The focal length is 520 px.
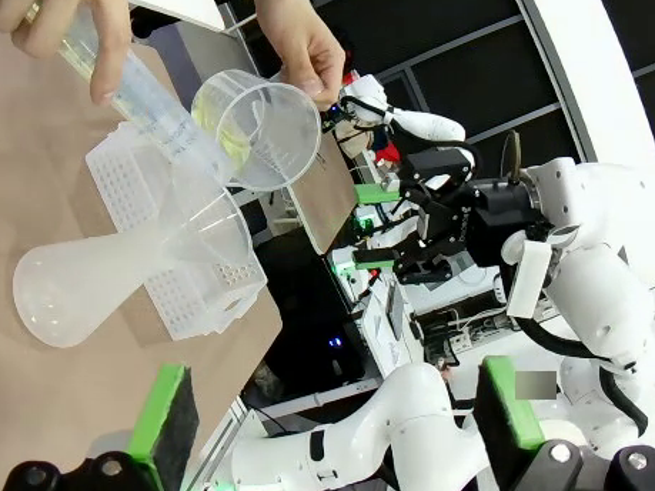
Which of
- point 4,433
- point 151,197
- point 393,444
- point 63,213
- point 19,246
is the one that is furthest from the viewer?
point 393,444

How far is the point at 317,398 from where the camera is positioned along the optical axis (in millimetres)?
2077

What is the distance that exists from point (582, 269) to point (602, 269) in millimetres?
22

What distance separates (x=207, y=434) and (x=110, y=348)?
0.185 metres

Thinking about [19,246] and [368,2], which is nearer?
[19,246]

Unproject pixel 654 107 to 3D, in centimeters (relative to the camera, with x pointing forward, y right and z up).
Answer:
(388.6, 294.3, 122.4)

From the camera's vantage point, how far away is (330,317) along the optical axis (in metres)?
1.994

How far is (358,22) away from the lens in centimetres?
423.2

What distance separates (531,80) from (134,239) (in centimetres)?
444.8

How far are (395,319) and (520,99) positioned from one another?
282.7 centimetres

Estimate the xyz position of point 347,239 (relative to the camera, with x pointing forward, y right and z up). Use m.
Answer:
(2.272, 0.088, 0.028)

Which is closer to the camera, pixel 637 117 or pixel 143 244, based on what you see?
pixel 143 244

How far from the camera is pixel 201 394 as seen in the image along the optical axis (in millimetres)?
658

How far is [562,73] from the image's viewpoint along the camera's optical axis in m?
3.951

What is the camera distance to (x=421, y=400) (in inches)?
31.00

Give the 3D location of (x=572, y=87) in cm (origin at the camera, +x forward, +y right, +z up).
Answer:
(392.7, 209.7, 133.9)

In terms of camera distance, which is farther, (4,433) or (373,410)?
(373,410)

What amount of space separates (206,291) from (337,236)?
139.4 cm

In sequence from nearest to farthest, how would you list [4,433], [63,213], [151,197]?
[4,433], [63,213], [151,197]

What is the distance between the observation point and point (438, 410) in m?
0.770

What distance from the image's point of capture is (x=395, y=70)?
4300 mm

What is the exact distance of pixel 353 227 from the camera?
7.950 feet

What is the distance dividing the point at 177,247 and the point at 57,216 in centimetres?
20.0
